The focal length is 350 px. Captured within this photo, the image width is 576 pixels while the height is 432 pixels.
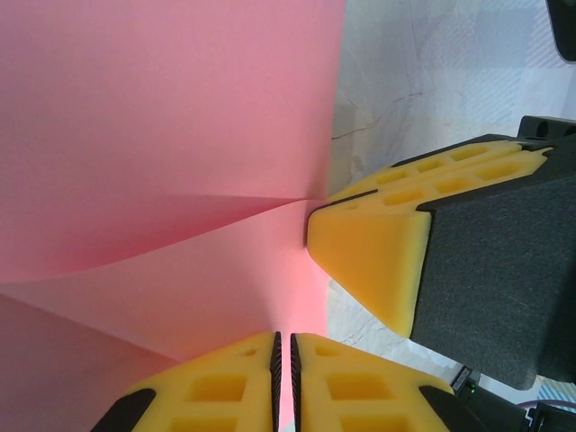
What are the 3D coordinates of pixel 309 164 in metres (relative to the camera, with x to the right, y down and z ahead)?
(0.008, -0.016, 0.107)

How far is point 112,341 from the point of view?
0.241ft

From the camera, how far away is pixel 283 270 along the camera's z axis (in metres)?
0.111

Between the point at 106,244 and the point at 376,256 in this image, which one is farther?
the point at 376,256

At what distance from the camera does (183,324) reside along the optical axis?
0.087 metres

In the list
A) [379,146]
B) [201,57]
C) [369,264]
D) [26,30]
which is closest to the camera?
[26,30]

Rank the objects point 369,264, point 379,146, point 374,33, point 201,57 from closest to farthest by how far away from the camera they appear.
point 201,57, point 369,264, point 374,33, point 379,146

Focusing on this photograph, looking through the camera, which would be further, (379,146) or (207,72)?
(379,146)

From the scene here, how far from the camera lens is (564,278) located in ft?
0.253

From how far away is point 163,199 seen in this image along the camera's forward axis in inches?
2.92

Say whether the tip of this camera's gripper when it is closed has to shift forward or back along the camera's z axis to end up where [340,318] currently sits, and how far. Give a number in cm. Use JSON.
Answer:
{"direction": "forward", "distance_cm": 5.5}

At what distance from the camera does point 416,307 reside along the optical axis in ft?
0.287

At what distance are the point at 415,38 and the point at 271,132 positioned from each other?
3.30 inches

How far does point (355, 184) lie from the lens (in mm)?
121

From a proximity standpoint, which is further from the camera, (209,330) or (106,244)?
(209,330)

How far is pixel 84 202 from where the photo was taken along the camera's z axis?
6.3 cm

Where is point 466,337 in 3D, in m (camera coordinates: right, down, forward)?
(0.046, 0.030, 0.087)

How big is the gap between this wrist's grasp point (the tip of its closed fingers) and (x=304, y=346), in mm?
15

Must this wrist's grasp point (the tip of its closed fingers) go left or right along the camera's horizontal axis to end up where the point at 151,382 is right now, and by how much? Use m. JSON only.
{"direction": "left", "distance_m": 0.025}

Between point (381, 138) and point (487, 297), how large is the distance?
7.3cm

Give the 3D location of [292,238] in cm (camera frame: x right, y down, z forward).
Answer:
(0.3, 0.6, 10.9)

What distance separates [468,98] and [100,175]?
200mm

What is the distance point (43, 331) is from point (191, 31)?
6.3 centimetres

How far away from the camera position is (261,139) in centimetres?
9.0

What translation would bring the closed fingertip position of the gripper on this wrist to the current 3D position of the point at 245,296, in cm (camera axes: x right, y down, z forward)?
(-1.2, -1.2, 0.9)
